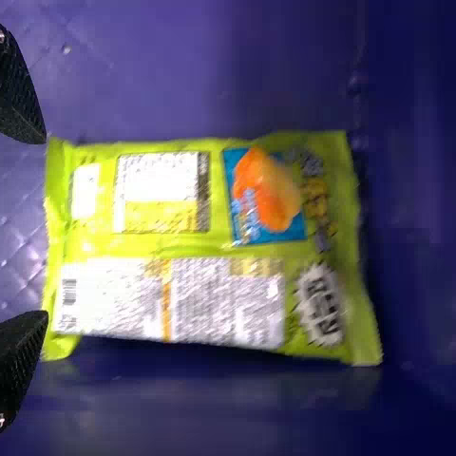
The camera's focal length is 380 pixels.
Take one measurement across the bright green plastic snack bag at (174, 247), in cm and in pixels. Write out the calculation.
True size ≈ 22.4 cm
Edge pixels: (49, 247), (357, 247)
Size in pixels = 357 − 49 = 308 px
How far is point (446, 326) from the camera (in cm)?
19.0
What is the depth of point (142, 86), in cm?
30.7
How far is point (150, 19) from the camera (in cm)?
30.7
